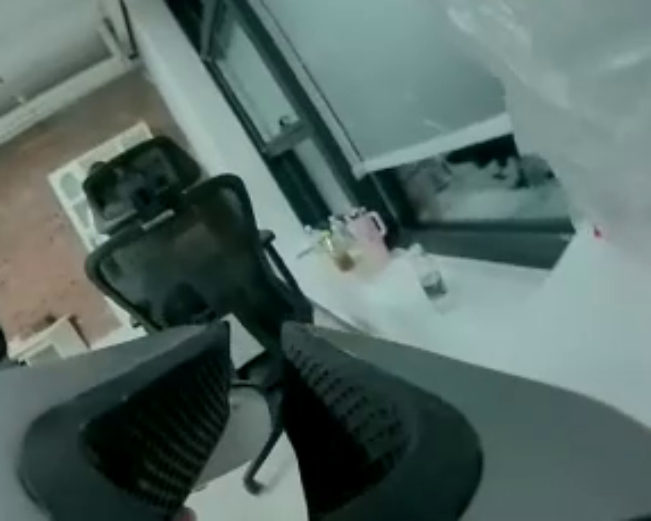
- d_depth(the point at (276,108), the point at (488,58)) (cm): 158.6
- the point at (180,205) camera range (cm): 85.1
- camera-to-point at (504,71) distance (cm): 15.1
